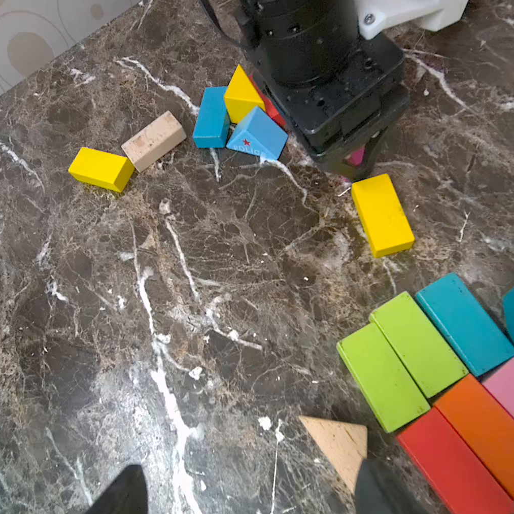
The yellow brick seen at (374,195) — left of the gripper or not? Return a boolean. false
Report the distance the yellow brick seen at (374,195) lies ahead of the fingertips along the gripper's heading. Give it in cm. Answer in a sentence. Counting only the direction the gripper points, the yellow brick seen at (374,195) is ahead of the jaw tips by 20.7 centimetres.
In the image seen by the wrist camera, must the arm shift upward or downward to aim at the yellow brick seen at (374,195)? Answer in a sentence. In my own camera frame, to point at the yellow brick seen at (374,195) I have to go up.
